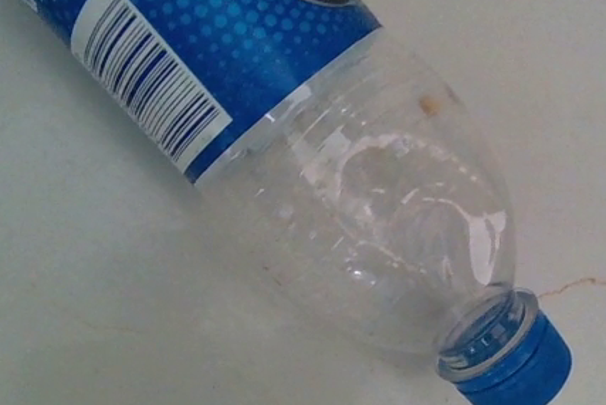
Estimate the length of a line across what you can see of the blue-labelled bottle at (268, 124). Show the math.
Real size: about 5.2 cm
Opposite edges: (198, 188), (379, 24)
Apparent size = sqrt((379 - 198)^2 + (188 - 24)^2) = 244 px
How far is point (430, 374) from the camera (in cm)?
17.5
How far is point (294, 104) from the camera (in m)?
0.107
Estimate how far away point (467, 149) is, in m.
0.128
